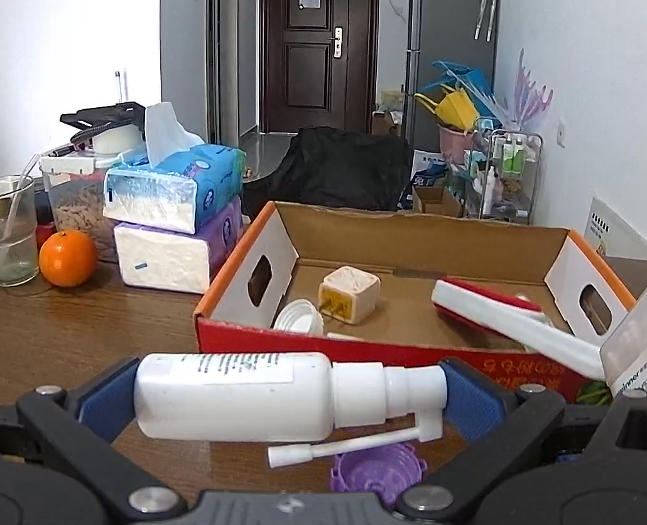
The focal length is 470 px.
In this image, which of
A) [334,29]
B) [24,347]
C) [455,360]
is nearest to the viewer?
[455,360]

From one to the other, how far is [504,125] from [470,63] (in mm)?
854

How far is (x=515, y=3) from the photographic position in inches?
84.06

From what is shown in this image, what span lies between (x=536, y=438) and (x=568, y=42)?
1.932 m

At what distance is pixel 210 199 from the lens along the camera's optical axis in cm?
42.7

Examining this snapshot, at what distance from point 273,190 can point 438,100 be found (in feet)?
4.855

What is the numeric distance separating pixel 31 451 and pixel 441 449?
0.257 m

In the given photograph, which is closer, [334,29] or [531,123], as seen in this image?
[531,123]

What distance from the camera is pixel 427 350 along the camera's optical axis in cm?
26.8

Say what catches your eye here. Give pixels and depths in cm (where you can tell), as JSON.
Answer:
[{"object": "white spray bottle", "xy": [245, 397], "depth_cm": 12.6}, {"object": "white cap", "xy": [299, 317], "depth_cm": 35.8}, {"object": "red cardboard box", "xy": [396, 356]}, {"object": "glass", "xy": [4, 231]}, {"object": "purple cap", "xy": [374, 466], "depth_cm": 25.5}, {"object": "cream cube plug", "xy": [349, 294], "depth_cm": 39.4}]

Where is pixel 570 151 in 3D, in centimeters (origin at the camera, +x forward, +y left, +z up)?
(156.3, -93.8, 40.9)

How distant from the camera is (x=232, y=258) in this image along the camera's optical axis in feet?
1.157

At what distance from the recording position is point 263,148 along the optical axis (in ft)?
13.303

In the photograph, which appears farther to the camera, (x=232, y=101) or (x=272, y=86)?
(x=272, y=86)

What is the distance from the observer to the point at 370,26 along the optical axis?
4.095 meters

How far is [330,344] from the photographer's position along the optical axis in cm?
27.2

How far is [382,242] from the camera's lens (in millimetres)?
482

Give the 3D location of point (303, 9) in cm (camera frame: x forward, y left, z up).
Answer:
(408.9, 16.3, 244.9)
